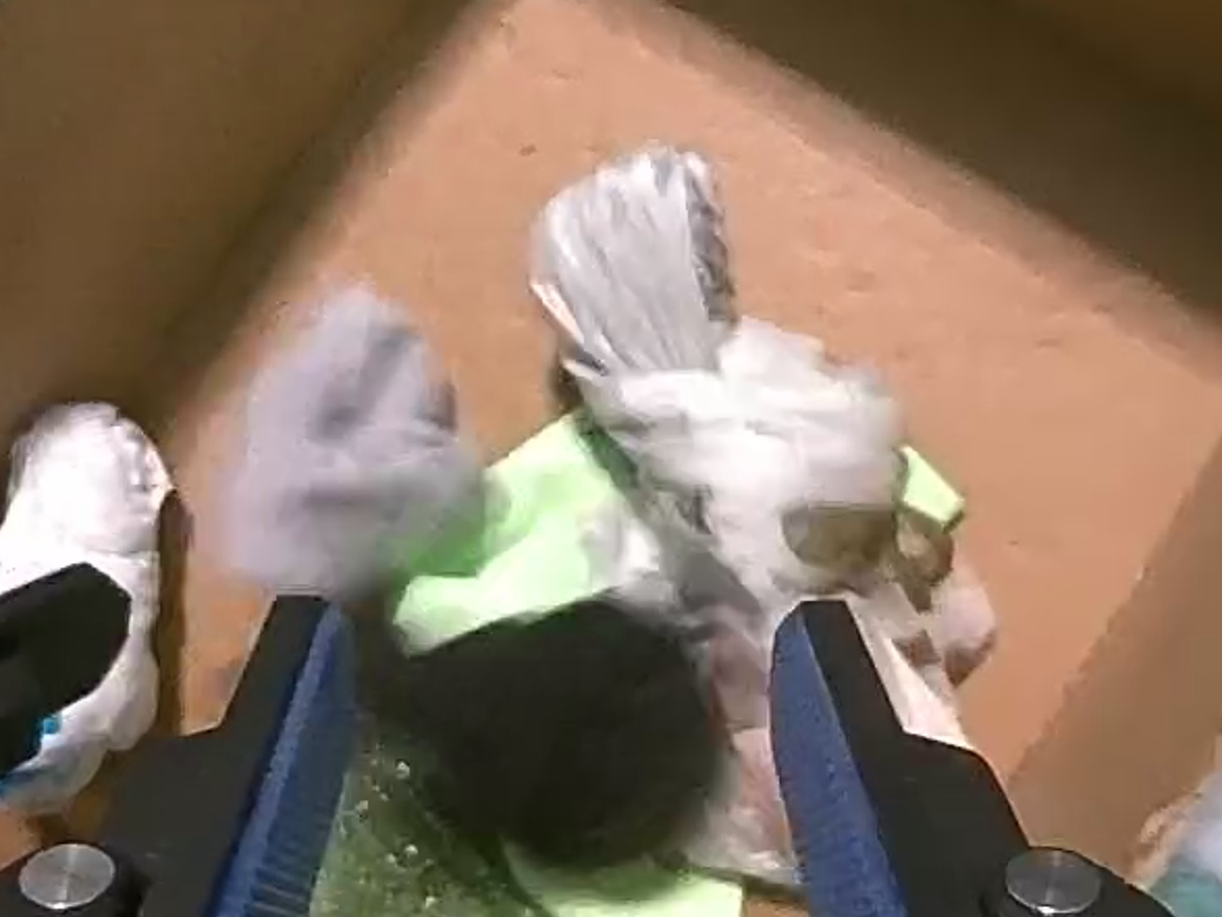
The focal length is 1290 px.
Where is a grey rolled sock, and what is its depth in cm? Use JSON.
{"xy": [339, 458], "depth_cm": 22.2}
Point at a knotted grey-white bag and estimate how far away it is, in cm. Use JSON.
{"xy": [691, 344], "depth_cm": 23.3}
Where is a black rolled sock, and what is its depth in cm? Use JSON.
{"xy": [560, 728], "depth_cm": 23.6}
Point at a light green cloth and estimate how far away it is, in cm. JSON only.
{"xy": [526, 491], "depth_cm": 26.8}
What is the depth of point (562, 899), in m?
0.241
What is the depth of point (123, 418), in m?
0.306
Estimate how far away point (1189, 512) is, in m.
0.231
